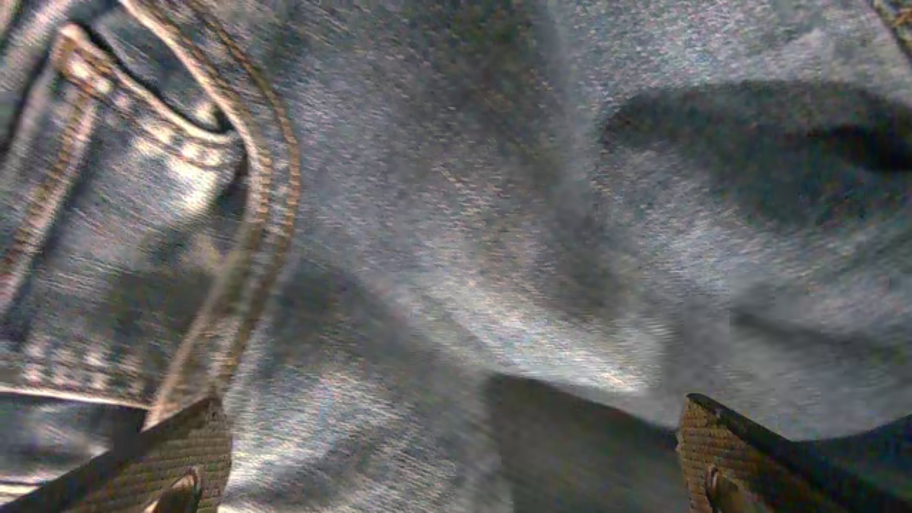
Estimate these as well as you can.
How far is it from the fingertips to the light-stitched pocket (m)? About 0.105 metres
